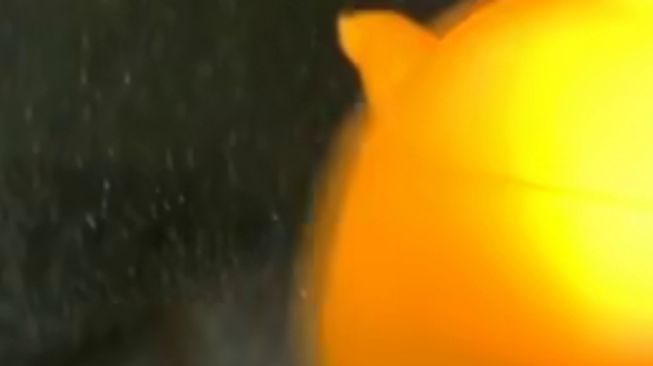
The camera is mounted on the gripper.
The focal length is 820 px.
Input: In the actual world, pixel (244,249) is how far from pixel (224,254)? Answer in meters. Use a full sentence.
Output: As the crow flies, pixel (244,249) to pixel (224,254) is 0.006 m.
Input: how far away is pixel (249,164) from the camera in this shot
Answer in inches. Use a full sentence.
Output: The estimated depth of pixel (249,164) from the camera is 8.9 in.
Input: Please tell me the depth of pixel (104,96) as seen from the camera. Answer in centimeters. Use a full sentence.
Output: In camera coordinates, pixel (104,96) has a depth of 23.9 cm.
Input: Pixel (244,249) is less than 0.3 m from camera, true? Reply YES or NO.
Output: YES
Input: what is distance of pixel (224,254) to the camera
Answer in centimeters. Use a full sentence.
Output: The estimated depth of pixel (224,254) from the camera is 22.8 cm.
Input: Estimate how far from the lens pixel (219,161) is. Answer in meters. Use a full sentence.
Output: The camera sees pixel (219,161) at a depth of 0.228 m.
